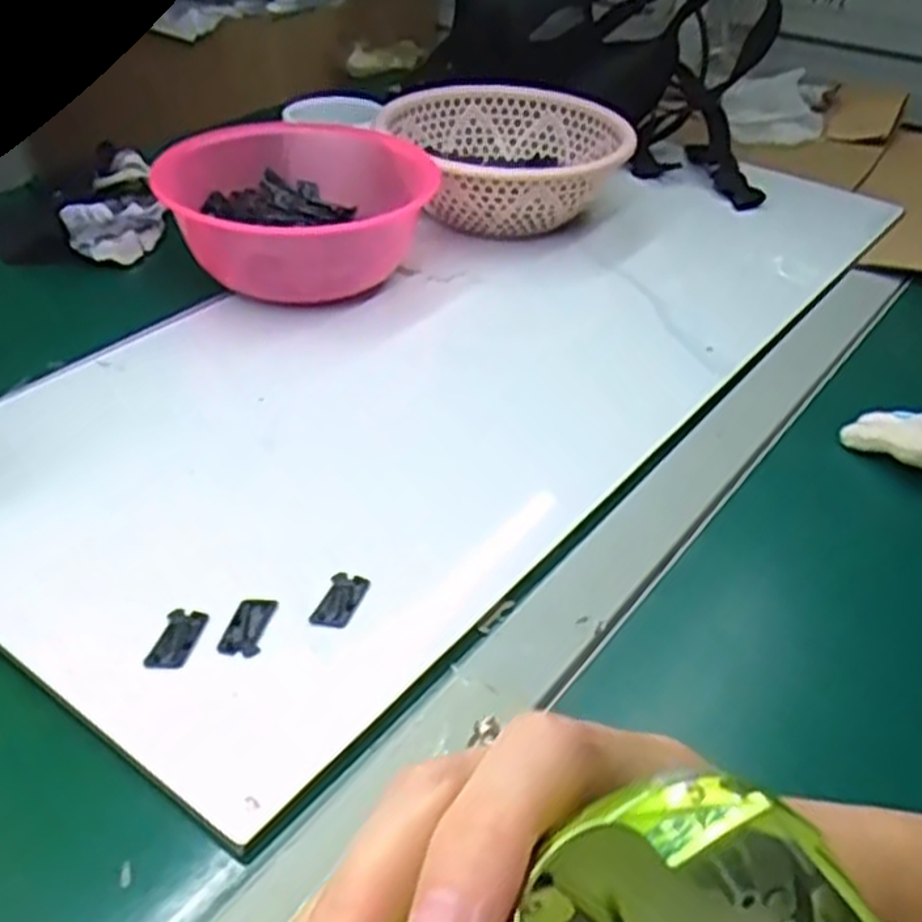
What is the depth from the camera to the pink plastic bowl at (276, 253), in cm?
69.8
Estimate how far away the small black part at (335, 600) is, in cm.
45.3
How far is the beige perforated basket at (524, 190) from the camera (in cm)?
80.8
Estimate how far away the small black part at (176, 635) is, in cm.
42.9
